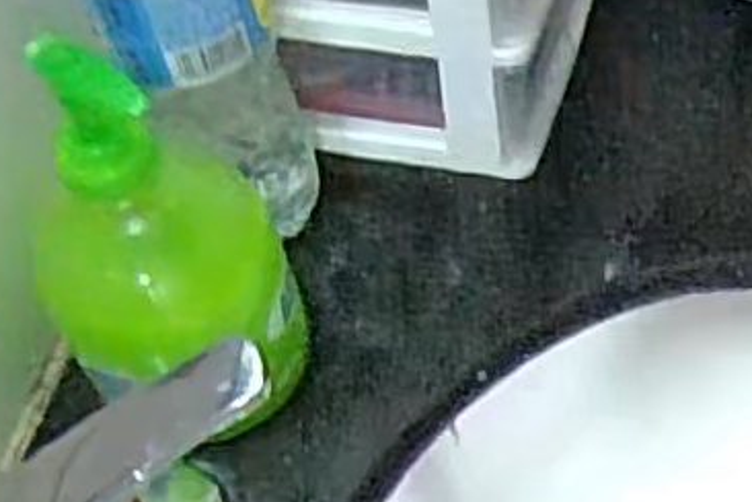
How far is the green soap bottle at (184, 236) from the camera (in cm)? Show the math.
Edges: (47, 36), (234, 436)
Real size ≈ 14.9 cm
Size in the image = sqrt((234 - 47)^2 + (436 - 36)^2) = 442 px
Focal length ≈ 1210 px
Depth = focal length * real size / size in the image = 1210 * 14.9 / 442 = 40.8 cm
